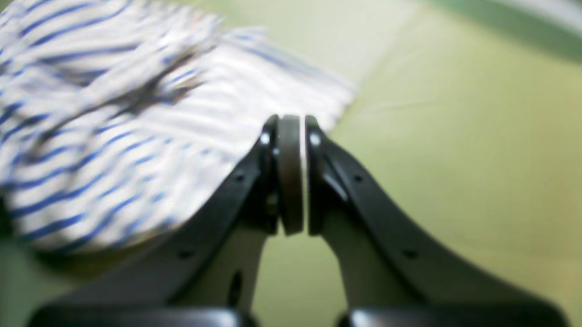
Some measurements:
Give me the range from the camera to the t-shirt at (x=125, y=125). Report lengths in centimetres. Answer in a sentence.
Looking through the camera, the t-shirt at (x=125, y=125) is about 24.9 centimetres away.

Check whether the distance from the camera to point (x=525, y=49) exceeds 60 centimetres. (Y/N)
N

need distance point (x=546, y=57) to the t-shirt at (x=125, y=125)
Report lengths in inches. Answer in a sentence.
The real-world distance between point (x=546, y=57) and the t-shirt at (x=125, y=125) is approximately 18.1 inches.

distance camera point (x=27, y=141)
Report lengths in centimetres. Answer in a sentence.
The estimated depth of point (x=27, y=141) from the camera is 21.1 centimetres.

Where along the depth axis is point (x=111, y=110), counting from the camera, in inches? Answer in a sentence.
Point (x=111, y=110) lies at roughly 9.7 inches from the camera.

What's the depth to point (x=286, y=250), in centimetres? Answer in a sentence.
Point (x=286, y=250) has a depth from the camera of 22.3 centimetres.

